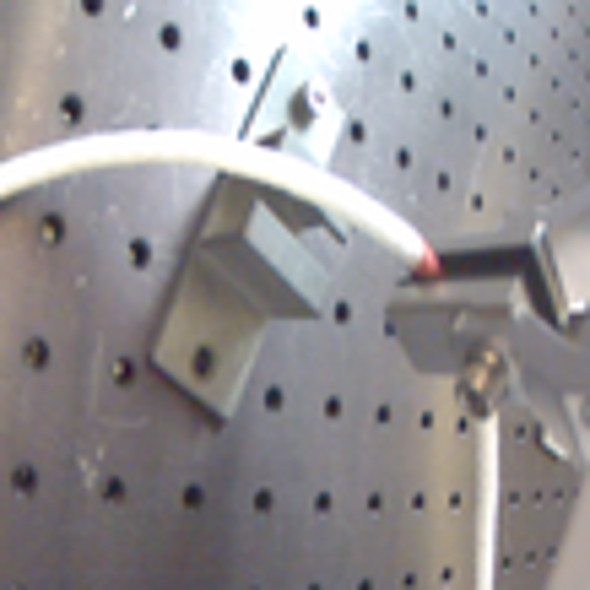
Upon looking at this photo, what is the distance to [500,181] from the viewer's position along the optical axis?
245 millimetres

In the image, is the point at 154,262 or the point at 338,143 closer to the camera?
the point at 154,262

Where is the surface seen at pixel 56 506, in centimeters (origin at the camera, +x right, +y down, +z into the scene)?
(-5.9, 3.9, 12.9)

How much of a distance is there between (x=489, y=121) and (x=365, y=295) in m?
0.099

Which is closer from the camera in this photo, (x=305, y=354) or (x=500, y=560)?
(x=305, y=354)

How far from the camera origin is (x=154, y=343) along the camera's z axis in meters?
0.144

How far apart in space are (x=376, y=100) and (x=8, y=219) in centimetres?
12.8

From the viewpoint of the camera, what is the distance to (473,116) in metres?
0.233

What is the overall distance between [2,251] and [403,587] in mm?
164

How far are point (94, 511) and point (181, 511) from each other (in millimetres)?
25

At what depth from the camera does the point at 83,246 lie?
5.30 inches

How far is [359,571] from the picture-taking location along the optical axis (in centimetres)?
18.9

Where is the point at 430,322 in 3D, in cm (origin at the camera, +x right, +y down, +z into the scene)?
(2.9, 0.4, 12.1)

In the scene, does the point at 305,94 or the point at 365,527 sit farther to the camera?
the point at 365,527

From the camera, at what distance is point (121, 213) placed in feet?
0.461

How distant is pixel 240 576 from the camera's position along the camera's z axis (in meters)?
0.160

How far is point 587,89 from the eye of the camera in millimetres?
312

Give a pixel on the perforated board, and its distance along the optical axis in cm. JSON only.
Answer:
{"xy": [105, 522], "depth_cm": 13.6}

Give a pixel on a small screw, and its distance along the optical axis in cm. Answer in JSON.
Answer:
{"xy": [489, 370], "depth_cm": 10.5}
